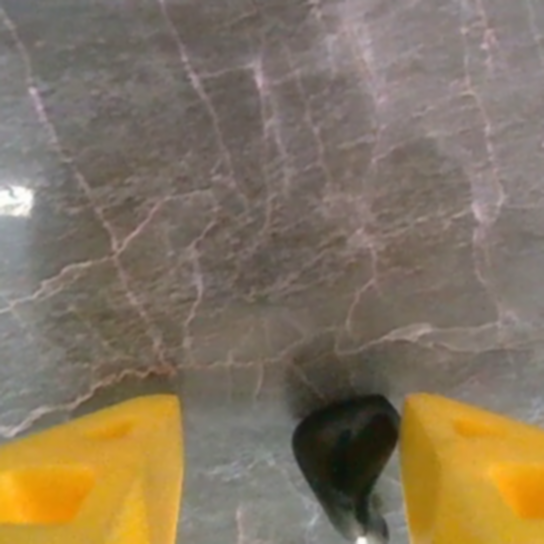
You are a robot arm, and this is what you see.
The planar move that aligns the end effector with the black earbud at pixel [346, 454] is 0.8 cm right and 0.5 cm down.
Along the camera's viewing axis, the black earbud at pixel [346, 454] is 9.5 cm out.
